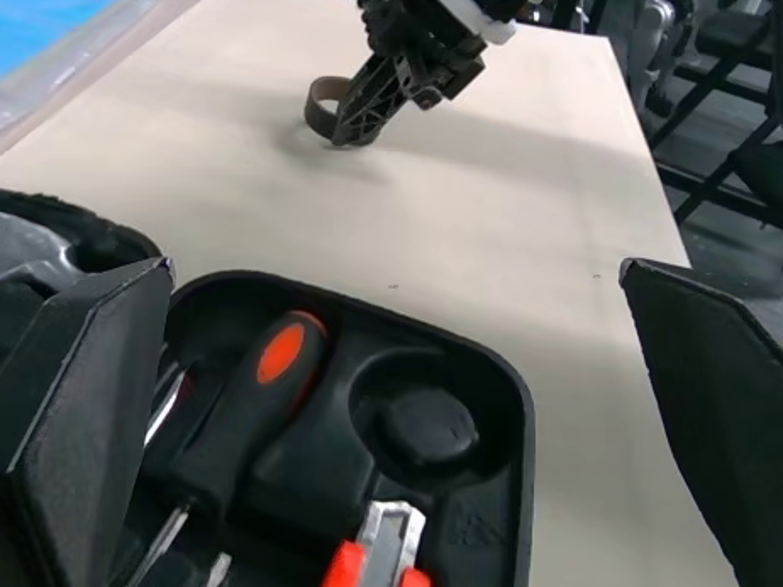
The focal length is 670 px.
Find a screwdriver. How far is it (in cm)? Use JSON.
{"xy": [265, 391], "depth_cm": 21.8}
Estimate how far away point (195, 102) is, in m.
0.431
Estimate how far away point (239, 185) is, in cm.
35.9
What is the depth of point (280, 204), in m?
0.350
